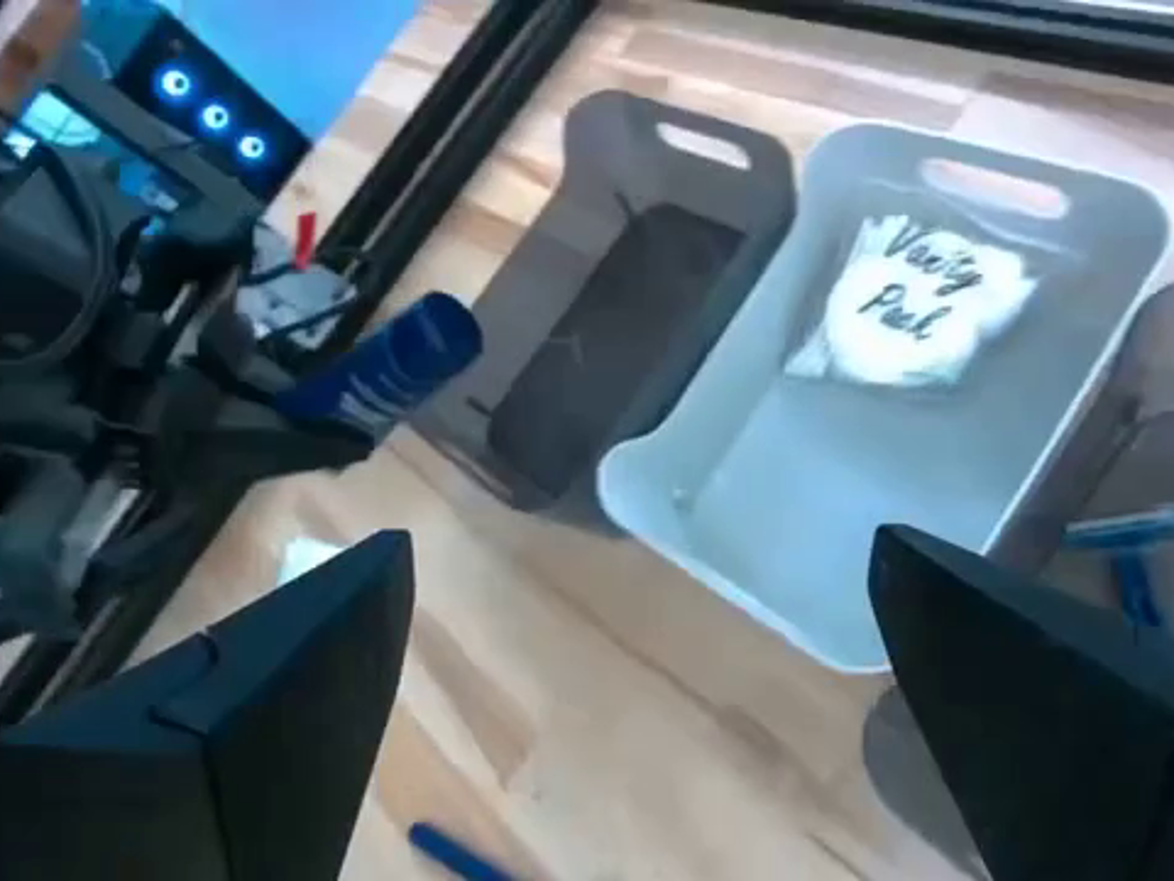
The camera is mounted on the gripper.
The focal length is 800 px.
1. If an object sitting exactly at the photo's centre swapped places with the packet at 896,304, which way would that object move, right or left?
right
2. Would the NumPy slice img[:, img.shape[1] // 2:] include the packet at 896,304?
yes
